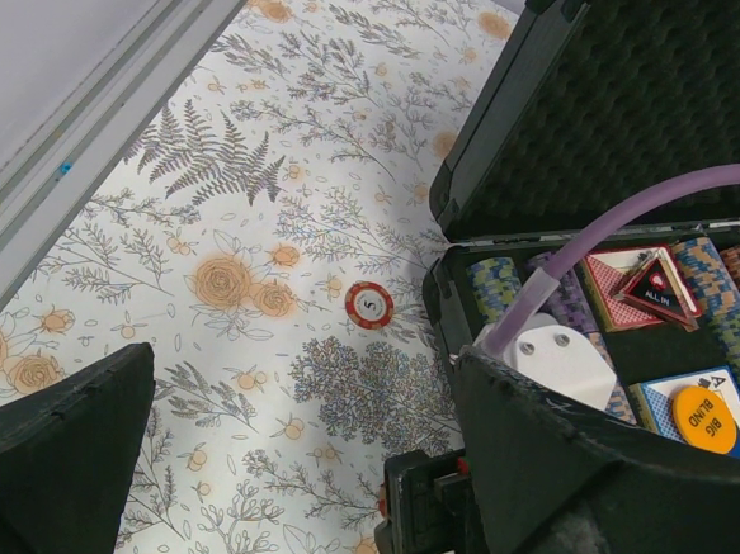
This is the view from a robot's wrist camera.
In camera coordinates, the surface at <697, 85> has a depth of 356mm.
Relative to the camera, the surface at <672, 289> sits at a depth of 460mm.
Of the surface at <349, 449> and the surface at <305, 50>, the one sitting further away is the surface at <305, 50>.
The distance between the lens and the surface at <206, 468> is 345mm.
The surface at <311, 292> lies at roughly 424mm from the camera.
In the real scene, the surface at <697, 85> and the surface at <206, 468> are separated by 389mm, point to point.
Seen from the camera, the surface at <698, 500> lies at a depth of 59mm.
